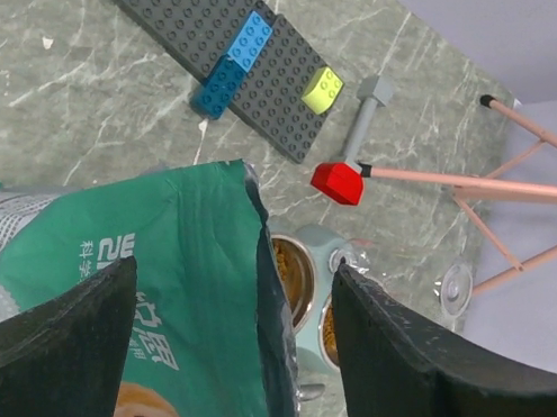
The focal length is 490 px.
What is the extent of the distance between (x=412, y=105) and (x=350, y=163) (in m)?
0.18

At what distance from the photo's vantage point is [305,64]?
595mm

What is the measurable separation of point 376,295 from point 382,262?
0.64m

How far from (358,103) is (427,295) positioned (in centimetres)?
34.2

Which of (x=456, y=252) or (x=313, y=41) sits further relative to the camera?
(x=456, y=252)

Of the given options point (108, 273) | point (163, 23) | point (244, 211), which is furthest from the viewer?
point (163, 23)

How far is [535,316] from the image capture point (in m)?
0.84

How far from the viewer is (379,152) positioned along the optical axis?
0.72m

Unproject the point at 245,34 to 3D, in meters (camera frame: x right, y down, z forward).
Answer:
(-0.036, -0.191, 0.532)

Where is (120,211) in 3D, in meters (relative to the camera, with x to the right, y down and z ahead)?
(-0.057, 0.001, 0.173)

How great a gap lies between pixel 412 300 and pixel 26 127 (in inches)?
23.95

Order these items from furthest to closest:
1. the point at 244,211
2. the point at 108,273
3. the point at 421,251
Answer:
the point at 421,251 → the point at 244,211 → the point at 108,273

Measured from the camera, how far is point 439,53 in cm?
78.4

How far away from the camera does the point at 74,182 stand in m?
0.46

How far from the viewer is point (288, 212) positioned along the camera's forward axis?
623 millimetres

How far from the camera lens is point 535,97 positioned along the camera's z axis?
910mm

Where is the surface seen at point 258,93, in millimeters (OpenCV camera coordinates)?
(-24, -132, 560)

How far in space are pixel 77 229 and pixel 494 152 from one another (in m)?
0.86

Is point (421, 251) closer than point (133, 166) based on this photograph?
No

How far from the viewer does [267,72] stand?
564 mm

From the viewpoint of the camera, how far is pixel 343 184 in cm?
63.3

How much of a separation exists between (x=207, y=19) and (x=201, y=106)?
0.306 feet

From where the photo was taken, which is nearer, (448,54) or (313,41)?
(313,41)
